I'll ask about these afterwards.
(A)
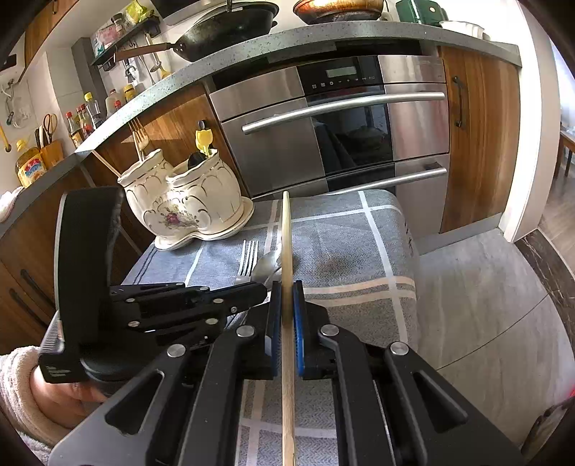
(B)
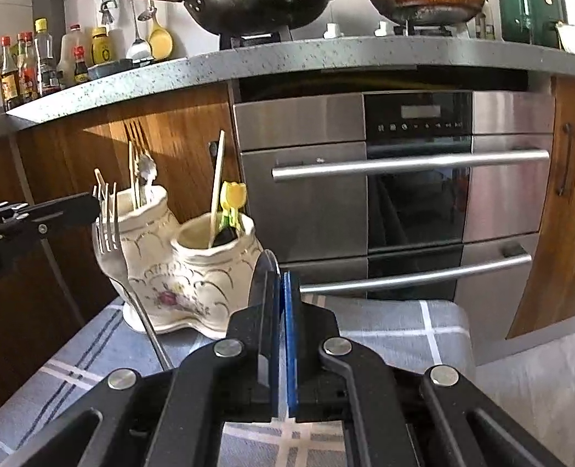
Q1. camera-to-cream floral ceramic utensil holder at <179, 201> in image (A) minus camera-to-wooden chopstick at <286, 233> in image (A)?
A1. Roughly 11.3 cm.

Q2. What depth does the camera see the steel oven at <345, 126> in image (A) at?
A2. It's roughly 46.3 cm from the lens.

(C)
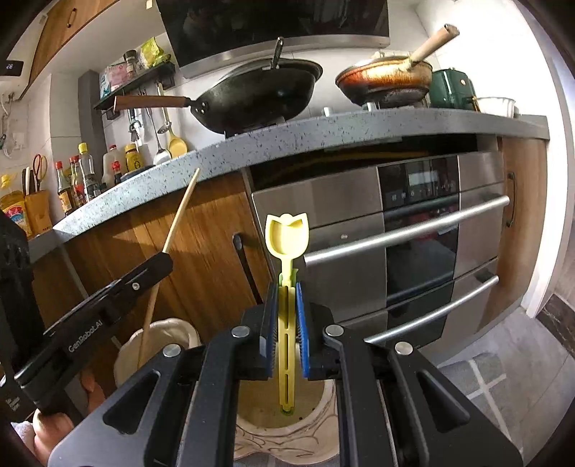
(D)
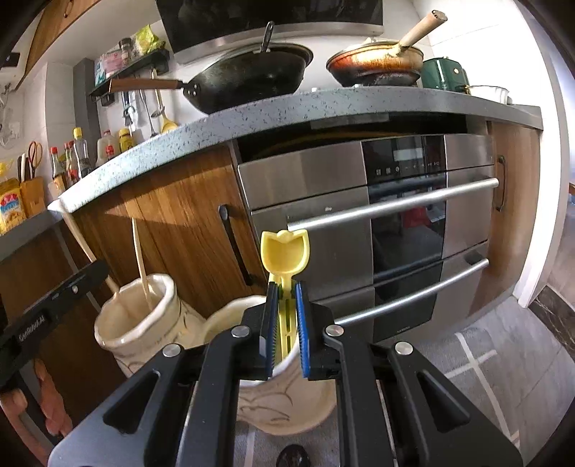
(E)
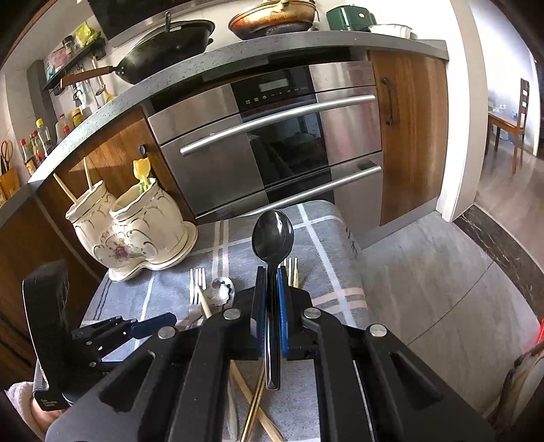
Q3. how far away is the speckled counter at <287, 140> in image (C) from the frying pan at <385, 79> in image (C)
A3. Somewhere around 40.7 cm.

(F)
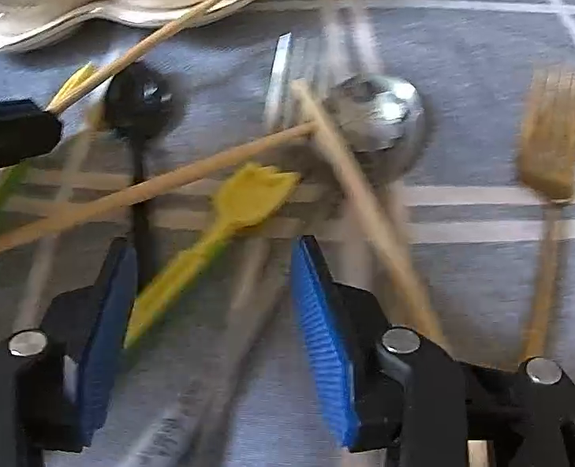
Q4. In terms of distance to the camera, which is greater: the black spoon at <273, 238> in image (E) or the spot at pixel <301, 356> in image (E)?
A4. The black spoon at <273, 238> in image (E) is further away.

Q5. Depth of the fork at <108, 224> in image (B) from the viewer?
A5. I'd say 19.1 cm.

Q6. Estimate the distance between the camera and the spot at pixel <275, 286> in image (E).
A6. The camera is 11.3 cm from the spot at pixel <275, 286> in image (E).

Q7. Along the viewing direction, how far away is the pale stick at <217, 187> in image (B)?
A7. Maybe 34.7 cm.

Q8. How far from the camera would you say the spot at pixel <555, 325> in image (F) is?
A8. Approximately 14.2 cm.

